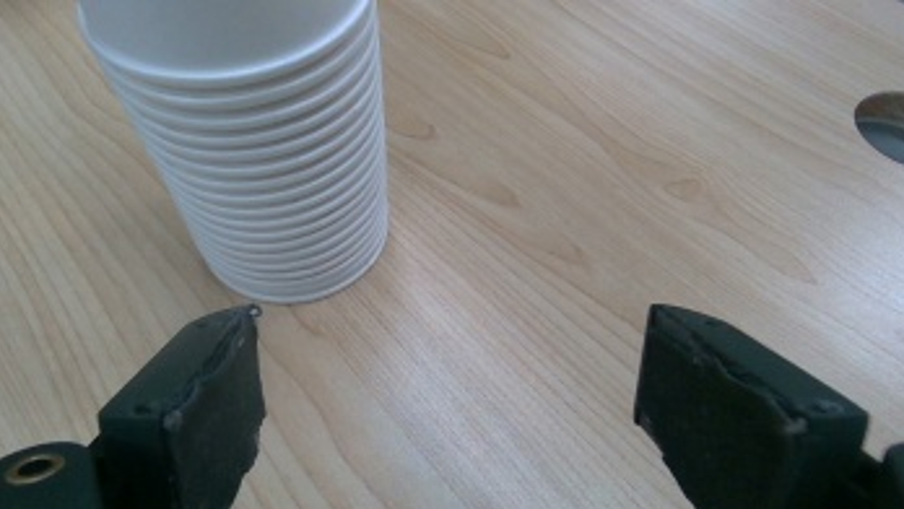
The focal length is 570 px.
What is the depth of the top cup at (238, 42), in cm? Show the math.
Physical size ≈ 5.4 cm
Opposite edges: (92, 42), (336, 42)
Apparent size = 336 - 92 = 244 px
Distance = focal length × physical size / apparent size = 570 × 5.4 / 244 = 12.6 cm
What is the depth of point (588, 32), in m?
0.279
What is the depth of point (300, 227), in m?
0.170
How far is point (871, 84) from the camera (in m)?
0.257
